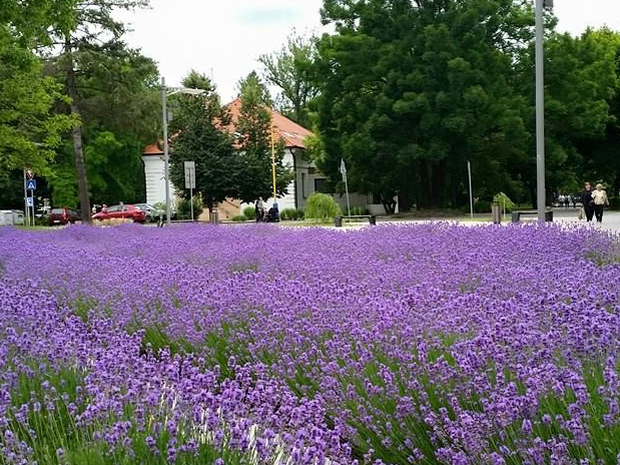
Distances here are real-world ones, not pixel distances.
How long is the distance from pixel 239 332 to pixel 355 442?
78.7 inches

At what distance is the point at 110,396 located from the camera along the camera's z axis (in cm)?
395

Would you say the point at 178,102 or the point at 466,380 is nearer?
the point at 466,380

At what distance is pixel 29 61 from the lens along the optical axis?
1016 inches

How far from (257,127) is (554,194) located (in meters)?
21.2

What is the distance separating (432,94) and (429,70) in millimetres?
1232

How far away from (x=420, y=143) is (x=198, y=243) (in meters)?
33.4

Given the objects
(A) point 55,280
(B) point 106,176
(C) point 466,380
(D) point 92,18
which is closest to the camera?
(C) point 466,380

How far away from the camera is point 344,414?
4.57 m

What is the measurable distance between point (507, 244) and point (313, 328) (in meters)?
6.61

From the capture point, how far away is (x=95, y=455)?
315 cm

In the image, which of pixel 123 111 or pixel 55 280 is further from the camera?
pixel 123 111

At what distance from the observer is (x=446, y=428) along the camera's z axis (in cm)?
402

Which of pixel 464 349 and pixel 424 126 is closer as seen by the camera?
pixel 464 349

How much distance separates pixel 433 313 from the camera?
18.0 ft

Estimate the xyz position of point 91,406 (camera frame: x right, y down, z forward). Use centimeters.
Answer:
(-87, 69, 360)

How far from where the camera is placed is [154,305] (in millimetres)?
7558

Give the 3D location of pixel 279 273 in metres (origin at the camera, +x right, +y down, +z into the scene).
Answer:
(-0.30, 0.41, 9.16)

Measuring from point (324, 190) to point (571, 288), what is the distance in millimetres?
71146

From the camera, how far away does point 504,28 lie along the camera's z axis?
47291 mm

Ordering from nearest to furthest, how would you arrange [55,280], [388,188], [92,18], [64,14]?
1. [55,280]
2. [64,14]
3. [92,18]
4. [388,188]

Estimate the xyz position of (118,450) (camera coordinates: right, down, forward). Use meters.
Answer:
(-0.67, 0.76, 3.14)

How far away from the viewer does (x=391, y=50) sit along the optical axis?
46000 mm
